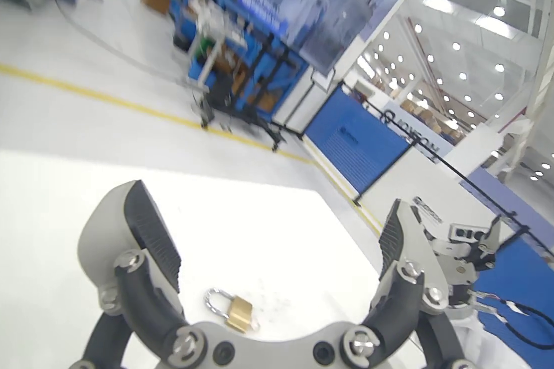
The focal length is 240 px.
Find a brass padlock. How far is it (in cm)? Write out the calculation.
Location: (238, 317)
Edge pixels: (205, 294), (251, 321)
Apparent size = sqrt((251 - 205)**2 + (321 - 294)**2) = 53 px
Real size ~ 7.9 cm
Distance from the camera = focal length * real size / apparent size = 240 * 7.9 / 53 = 35.8 cm
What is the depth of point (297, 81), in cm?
337.9
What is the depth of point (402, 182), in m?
3.111
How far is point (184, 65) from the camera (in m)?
3.430
